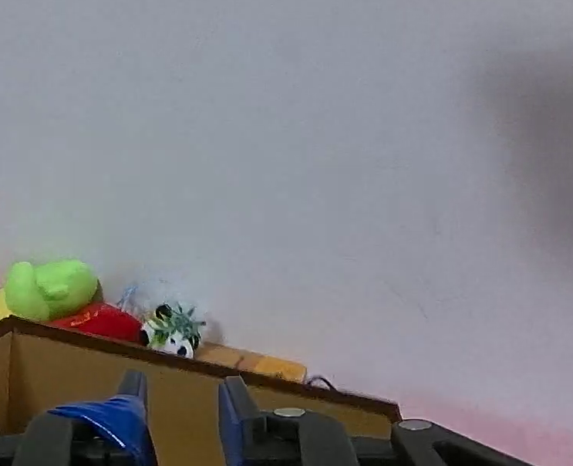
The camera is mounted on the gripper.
<question>How far does the camera sit from the point at <424, 275>? No need to be exact. Don't use digits.</question>
<answer>six hundred thirty-six millimetres</answer>
<question>How far is the point at <323, 379> from me, looking through this camera? No need to be exact. Don't use digits.</question>
<answer>six hundred seventy-two millimetres</answer>
<question>Estimate the camera's range to the point at <143, 57>. No need to be exact. Don't use digits.</question>
<answer>six hundred seventy millimetres</answer>
<question>Report the depth value at the point at <296, 224>. No need to be exact. Don't use digits.</question>
<answer>six hundred sixty millimetres</answer>
<question>If you stretched a string from the point at <424, 275> straight to the point at <323, 379>, how long would it be? No need to be exact. Don't use digits.</question>
<answer>one hundred seventy-two millimetres</answer>
